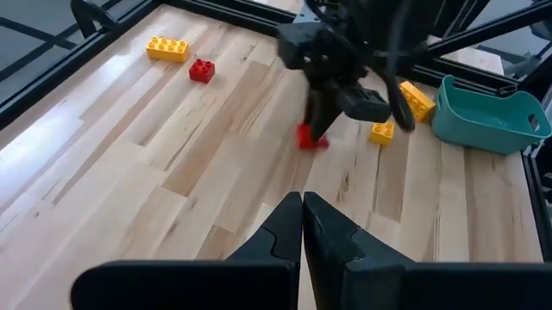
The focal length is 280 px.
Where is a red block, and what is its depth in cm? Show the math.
Position in the image: (202, 70)
Edge pixels: (199, 81), (204, 61)
Span in the image = sqrt((204 - 199)^2 + (81 - 61)^2) = 21 px
Physical span: about 3.5 cm
Distance = focal length * physical span / span in the image = 280 * 3.5 / 21 = 46.7 cm
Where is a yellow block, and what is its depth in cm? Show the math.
Position in the image: (423, 106)
Edge pixels: (412, 84), (429, 119)
Span in the image = sqrt((429 - 412)^2 + (119 - 84)^2) = 39 px
Physical span: about 6.6 cm
Distance = focal length * physical span / span in the image = 280 * 6.6 / 39 = 47.4 cm
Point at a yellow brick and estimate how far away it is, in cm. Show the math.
Position in the image: (166, 48)
Edge pixels: (146, 46), (187, 52)
Span in the image = sqrt((187 - 146)^2 + (52 - 46)^2) = 41 px
Physical span: about 7.0 cm
Distance = focal length * physical span / span in the image = 280 * 7.0 / 41 = 47.8 cm
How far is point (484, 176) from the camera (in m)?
0.42
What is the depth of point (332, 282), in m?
0.07
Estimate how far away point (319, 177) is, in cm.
38.5
